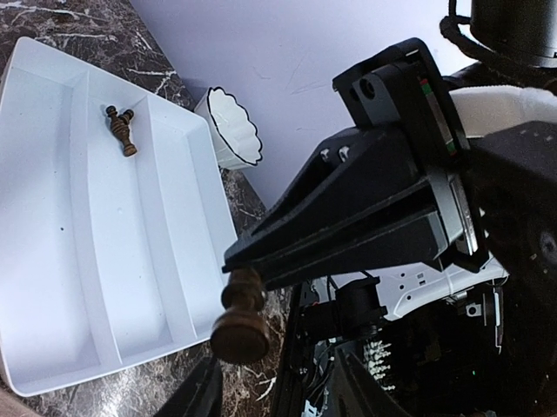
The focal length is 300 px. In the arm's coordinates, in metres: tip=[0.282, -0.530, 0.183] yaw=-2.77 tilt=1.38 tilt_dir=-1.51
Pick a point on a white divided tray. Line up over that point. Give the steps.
White divided tray: pixel (115, 241)
Going straight down, the gripper lands at: (96, 379)
Error right in the image ≈ -0.008 m, after correcting for the viewing angle (in raw pixels, the point is right of the landing spot)
Error up in the image ≈ 0.121 m
Image right, in the arm's axes = (cos(yaw), sin(yaw)) = (cos(-2.77), sin(-2.77)) = (-0.932, -0.363)
Image up, in the arm's axes = (-sin(yaw), cos(yaw)) = (0.363, -0.932)
Move = error right * image right + error up * image up = -0.008 * (-0.932, -0.363) + 0.121 * (0.363, -0.932) = (0.051, -0.110) m
Goal = tip + move = (0.282, -0.530) + (0.051, -0.110) = (0.333, -0.640) m
Length of the move = sqrt(0.051^2 + (-0.110)^2) = 0.121 m
Lined up already (within 0.02 m)? 0.121 >= 0.02, so no
